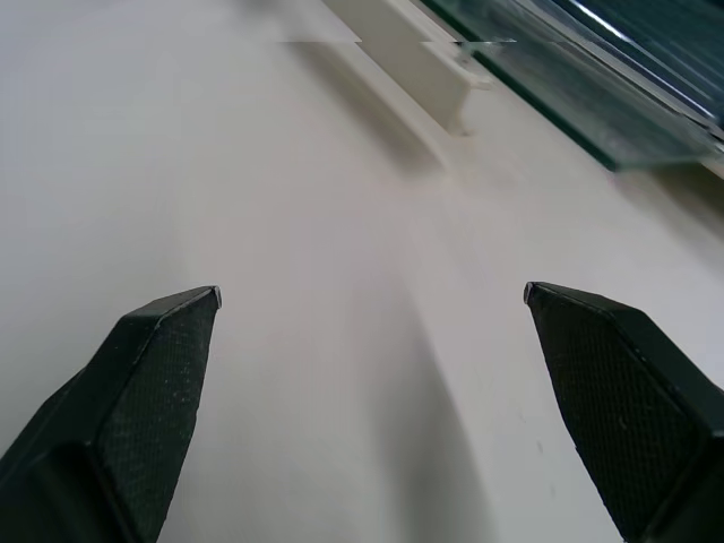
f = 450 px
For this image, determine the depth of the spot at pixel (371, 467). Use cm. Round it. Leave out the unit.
11
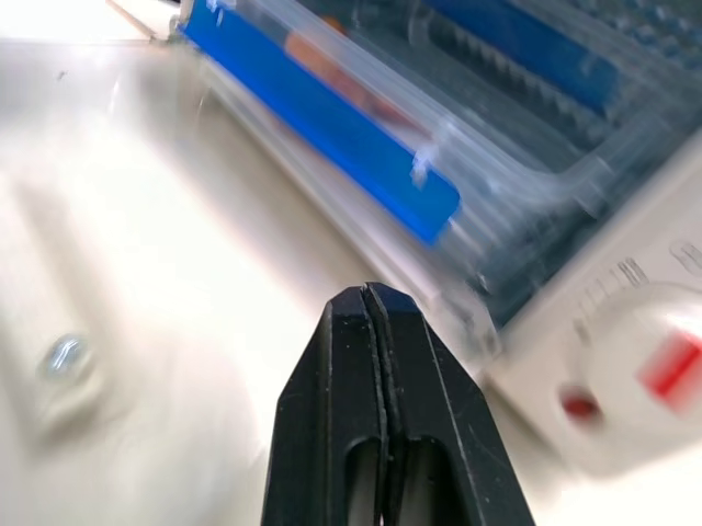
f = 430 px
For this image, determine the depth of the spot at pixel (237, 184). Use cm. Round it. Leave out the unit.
24
